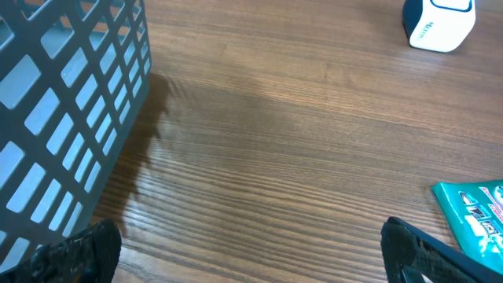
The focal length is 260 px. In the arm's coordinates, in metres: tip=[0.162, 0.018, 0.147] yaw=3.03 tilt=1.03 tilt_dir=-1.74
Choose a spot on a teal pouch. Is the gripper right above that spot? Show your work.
Teal pouch: at (470, 201)
Going straight down, the gripper lands at: (233, 275)
Offset right in the picture: about 0.258 m
Offset up in the picture: about 0.076 m
Picture right, in the arm's axes = (cos(yaw), sin(yaw)) = (cos(3.03), sin(3.03)) = (-0.994, 0.111)
Picture up, in the arm's axes = (-sin(yaw), cos(yaw)) = (-0.111, -0.994)
Move = offset right * picture right + offset up * picture up = 0.258 * (-0.994, 0.111) + 0.076 * (-0.111, -0.994) = (-0.265, -0.047) m
Goal = tip + move = (0.162, 0.018) + (-0.265, -0.047) = (-0.103, -0.029) m
Length of the move = sqrt((-0.265)^2 + (-0.047)^2) = 0.269 m
Lined up (within 0.02 m)? 0.269 >= 0.02, so no
